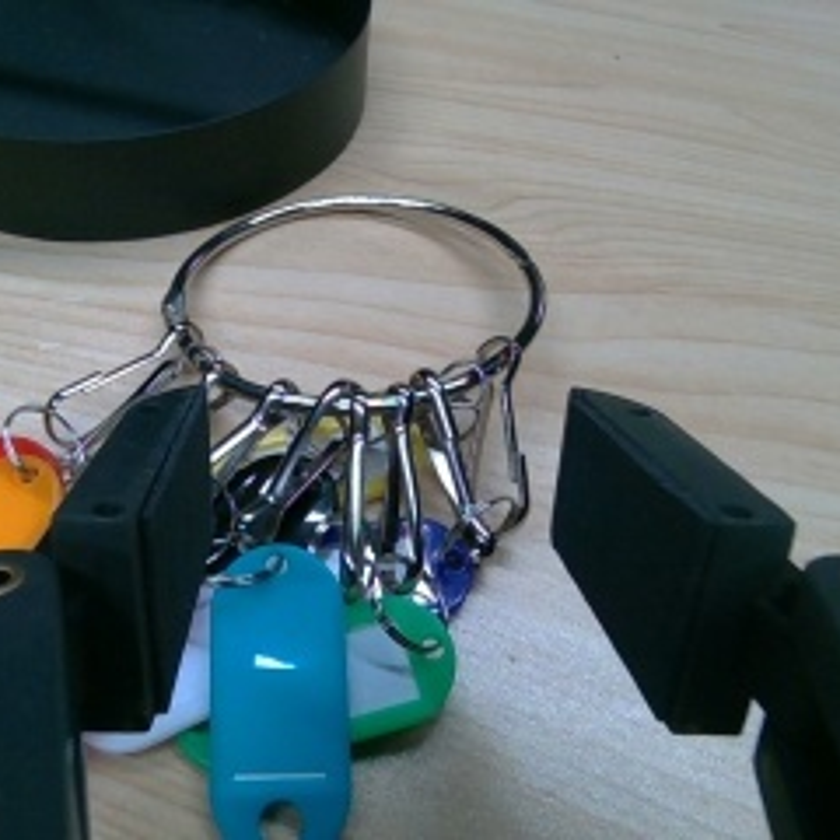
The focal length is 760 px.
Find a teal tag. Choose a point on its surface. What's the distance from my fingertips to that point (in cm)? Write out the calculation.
Where the fingertips would meet: pixel (384, 464), depth: about 11.2 cm
Teal tag: pixel (281, 684), depth: about 11.7 cm
Ahead = object depth - fingertip depth = 11.7 - 11.2 = 0.5 cm
Right of the fingertips: about -1.5 cm
Down from the fingertips: about 3.4 cm
Total distance = sqrt(ahead^2 + right^2 + down^2) = sqrt(0.5^2 + (-1.5)^2 + 3.4^2) = 3.7 cm
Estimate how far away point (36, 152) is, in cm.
17.8
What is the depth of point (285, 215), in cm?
20.5
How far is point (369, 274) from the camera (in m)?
0.194
